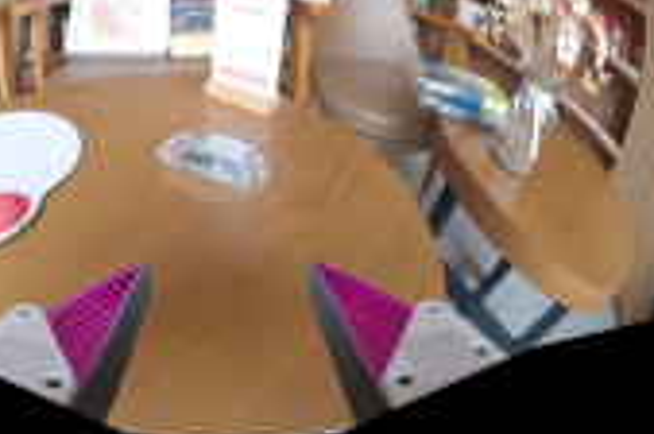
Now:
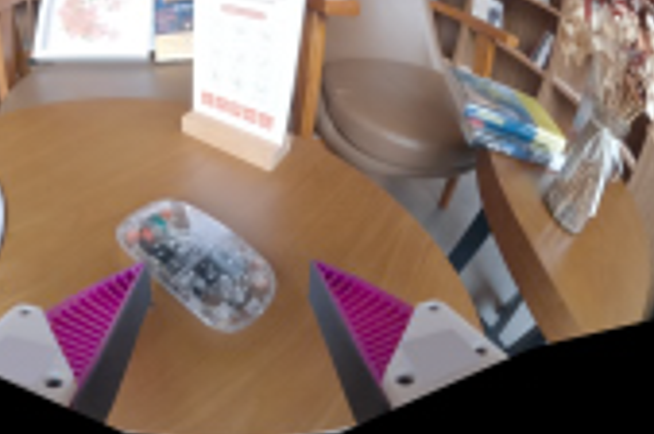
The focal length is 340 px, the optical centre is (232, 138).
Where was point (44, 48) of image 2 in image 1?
[75, 44]
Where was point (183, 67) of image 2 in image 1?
[194, 63]
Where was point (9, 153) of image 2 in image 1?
[75, 105]
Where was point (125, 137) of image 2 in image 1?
[164, 96]
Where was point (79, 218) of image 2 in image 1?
[138, 138]
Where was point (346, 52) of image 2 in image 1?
[332, 51]
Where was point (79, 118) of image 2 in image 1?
[126, 85]
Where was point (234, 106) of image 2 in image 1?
[241, 73]
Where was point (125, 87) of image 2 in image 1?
[148, 75]
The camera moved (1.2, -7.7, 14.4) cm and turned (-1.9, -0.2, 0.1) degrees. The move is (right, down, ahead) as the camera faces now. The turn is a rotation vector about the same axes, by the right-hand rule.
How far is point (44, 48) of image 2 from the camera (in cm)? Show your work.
Match in image 1: (75, 44)
Lens distortion: too large to triangulate
Depth by eye ≈ 71.5 cm
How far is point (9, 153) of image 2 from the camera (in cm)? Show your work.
Match in image 1: (75, 105)
Lens distortion: too large to triangulate
Depth by eye ≈ 30.1 cm
